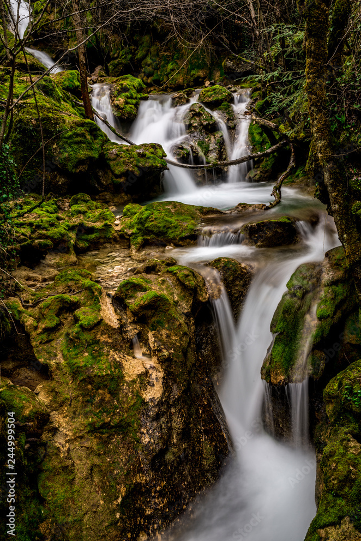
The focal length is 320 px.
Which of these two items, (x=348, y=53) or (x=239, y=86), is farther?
(x=239, y=86)

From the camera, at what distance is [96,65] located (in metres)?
18.4

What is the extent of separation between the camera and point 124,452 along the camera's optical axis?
3.10 metres

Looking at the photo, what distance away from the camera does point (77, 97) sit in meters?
11.7

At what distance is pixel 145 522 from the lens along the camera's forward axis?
298cm

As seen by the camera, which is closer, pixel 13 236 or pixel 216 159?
pixel 13 236

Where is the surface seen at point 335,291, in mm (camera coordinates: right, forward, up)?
(2045, 4197, -278)

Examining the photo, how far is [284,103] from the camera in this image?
7336 mm

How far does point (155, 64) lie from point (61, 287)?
17.2 m

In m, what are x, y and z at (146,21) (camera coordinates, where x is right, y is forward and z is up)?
(-1.78, 16.59, 12.99)

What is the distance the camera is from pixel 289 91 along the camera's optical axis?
1027 centimetres

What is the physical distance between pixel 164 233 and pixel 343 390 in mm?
4546

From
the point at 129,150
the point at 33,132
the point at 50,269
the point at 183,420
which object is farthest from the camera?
the point at 129,150

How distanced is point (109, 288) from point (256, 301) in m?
2.32

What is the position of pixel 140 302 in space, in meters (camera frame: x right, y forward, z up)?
(-0.49, 3.91, -0.40)

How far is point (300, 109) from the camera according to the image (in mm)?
6464

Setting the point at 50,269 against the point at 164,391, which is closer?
the point at 164,391

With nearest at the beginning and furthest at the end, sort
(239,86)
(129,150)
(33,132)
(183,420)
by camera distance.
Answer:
(183,420) < (33,132) < (129,150) < (239,86)

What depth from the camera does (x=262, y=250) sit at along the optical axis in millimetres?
6062

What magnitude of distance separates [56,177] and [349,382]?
23.7 ft

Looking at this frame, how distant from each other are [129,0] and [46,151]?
3.57m

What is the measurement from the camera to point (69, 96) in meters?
9.63

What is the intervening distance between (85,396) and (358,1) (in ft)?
20.3
